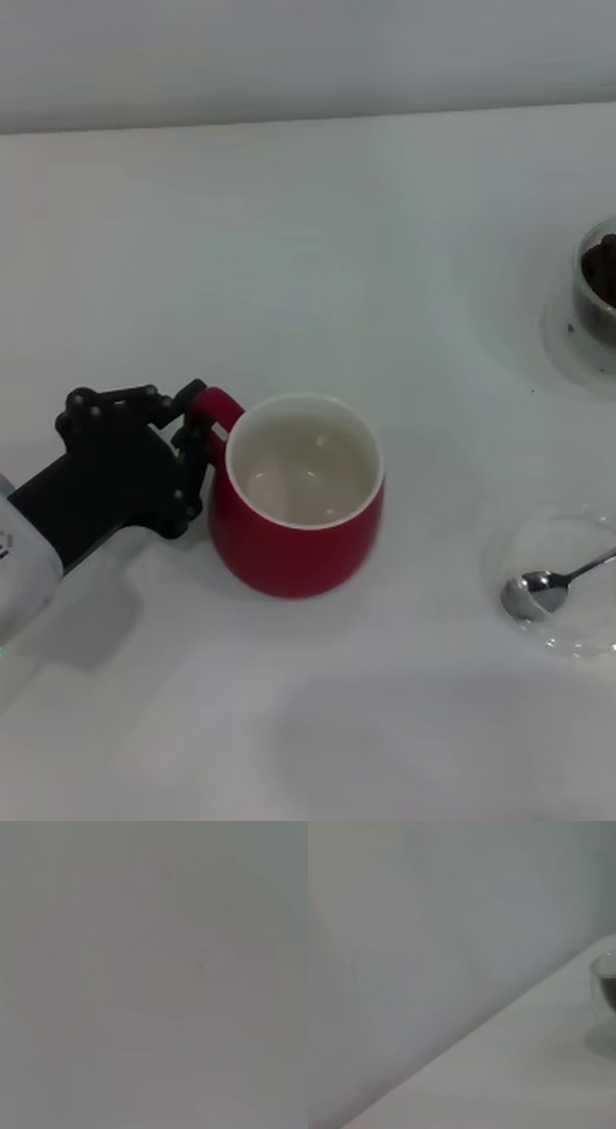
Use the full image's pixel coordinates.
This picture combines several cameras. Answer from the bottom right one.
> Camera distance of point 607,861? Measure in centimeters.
about 91.2 cm
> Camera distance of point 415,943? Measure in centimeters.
about 56.0 cm
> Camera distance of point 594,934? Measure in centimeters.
about 87.7 cm
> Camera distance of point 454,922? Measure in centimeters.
about 61.3 cm
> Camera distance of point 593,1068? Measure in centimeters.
about 45.0 cm
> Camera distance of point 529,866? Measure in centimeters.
about 73.0 cm
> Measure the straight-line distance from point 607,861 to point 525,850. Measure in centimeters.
about 26.3 cm
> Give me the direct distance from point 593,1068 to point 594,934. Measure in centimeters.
about 47.3 cm
